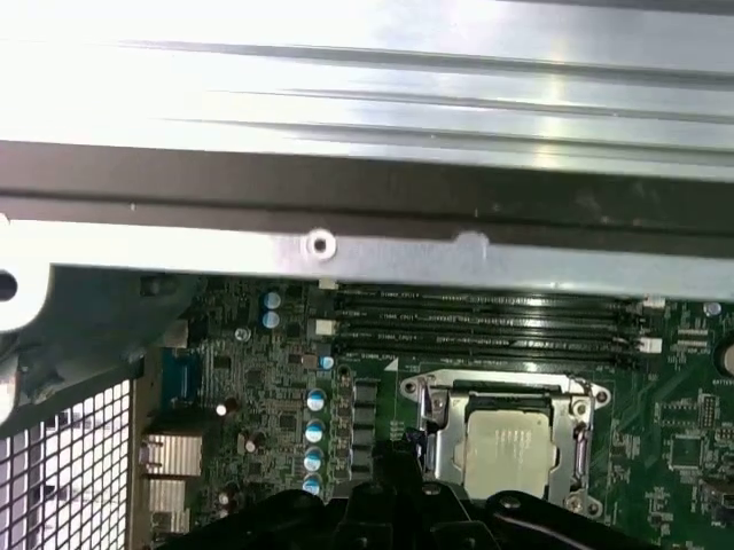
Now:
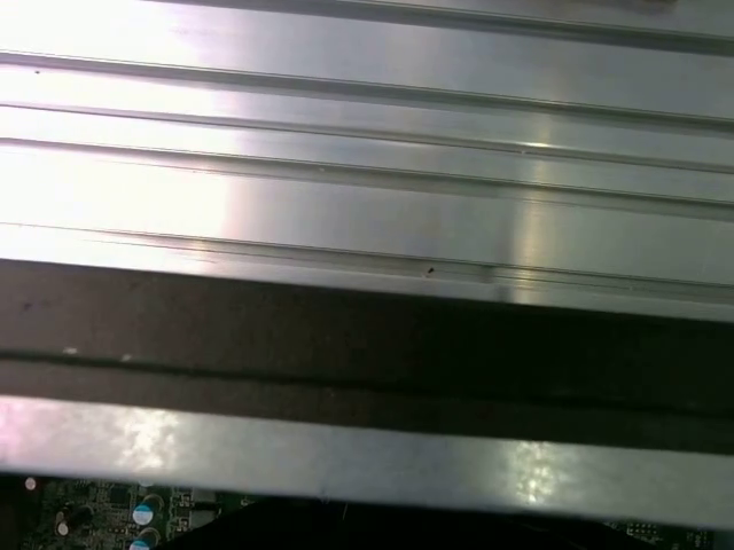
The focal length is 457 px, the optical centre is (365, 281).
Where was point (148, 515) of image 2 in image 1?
[318, 433]
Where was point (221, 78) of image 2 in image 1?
[346, 57]
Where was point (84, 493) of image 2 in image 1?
[257, 419]
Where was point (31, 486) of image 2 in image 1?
[222, 412]
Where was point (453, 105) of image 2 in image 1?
[552, 75]
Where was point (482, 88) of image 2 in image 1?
[577, 58]
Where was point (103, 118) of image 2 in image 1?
[242, 97]
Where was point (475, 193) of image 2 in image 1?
[572, 152]
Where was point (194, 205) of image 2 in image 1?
hidden
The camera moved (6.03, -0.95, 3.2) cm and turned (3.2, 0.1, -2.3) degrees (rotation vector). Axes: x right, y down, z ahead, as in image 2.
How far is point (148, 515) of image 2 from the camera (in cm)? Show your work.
In image 1: (318, 433)
Lens distortion: small
With the camera's turn undone = (318, 433) rotated by (-3.2, -0.1, 2.3) degrees = (310, 460)
Parallax in x = 310 - 148 = 162 px
Pixels from centre = 310 - 365 = -55 px
Depth = (focal length * move right - pixels from centre * move ahead) / parallax = (457 * 6.03 - (-55) * 3.2) / 162 = (2755.71 - (-176)) / 162 = 2931.71 / 162 = 18.1 cm
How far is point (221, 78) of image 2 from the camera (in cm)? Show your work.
In image 1: (346, 57)
Lens distortion: small
With the camera's turn undone = (346, 57) rotated by (-3.2, -0.1, 2.3) degrees = (354, 87)
Parallax in x = 354 - 221 = 133 px
Pixels from centre = 354 - 365 = -11 px
Depth = (focal length * move right - pixels from centre * move ahead) / parallax = (457 * 6.03 - (-11) * 3.2) / 133 = (2755.71 - (-35.2)) / 133 = 2790.91 / 133 = 21.0 cm
